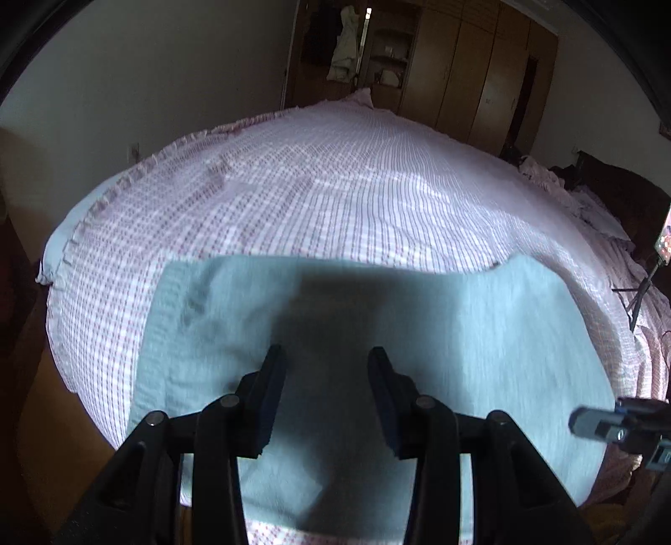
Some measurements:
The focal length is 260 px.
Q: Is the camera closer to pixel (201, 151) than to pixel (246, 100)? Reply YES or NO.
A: YES.
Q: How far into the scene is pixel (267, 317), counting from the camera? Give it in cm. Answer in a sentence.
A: I'd estimate 13.5 centimetres.
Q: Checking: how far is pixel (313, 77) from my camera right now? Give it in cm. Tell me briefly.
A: Maybe 213.3 centimetres.
